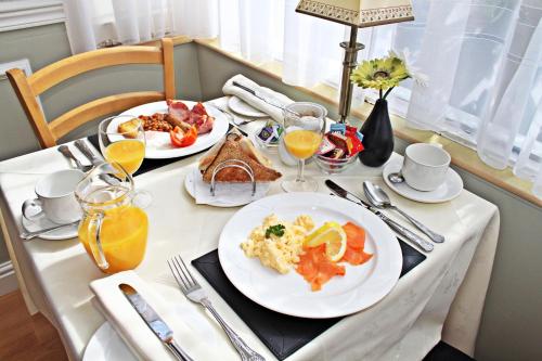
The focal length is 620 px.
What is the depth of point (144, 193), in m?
1.07
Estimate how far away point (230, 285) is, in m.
0.88
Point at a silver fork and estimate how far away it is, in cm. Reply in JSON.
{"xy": [206, 304], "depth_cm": 84.2}
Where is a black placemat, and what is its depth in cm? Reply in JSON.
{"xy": [145, 162], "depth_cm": 116.2}
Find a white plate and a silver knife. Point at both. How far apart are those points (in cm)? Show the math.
White plate: pixel (292, 282), depth: about 87.7 cm
Silver knife: pixel (382, 216), depth: about 100.6 cm
Gap across the image: about 17.4 cm
Depth gap = 100.6 - 87.7 = 12.9 cm
Distance = sqrt(gap across the image^2 + depth gap^2) = sqrt(17.4^2 + 12.9^2) = 21.7 cm
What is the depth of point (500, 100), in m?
1.11
